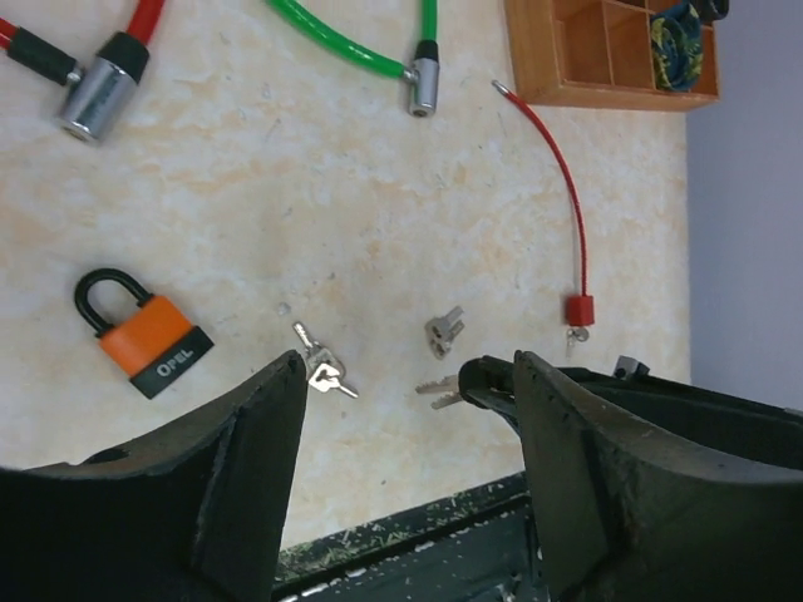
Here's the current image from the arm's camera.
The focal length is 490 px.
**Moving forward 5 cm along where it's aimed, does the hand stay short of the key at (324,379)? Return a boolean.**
true

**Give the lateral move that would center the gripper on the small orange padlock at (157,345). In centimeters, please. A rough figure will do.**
14 cm to the left

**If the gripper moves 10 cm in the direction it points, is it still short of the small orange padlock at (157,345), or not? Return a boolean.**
false

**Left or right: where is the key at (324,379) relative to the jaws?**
left

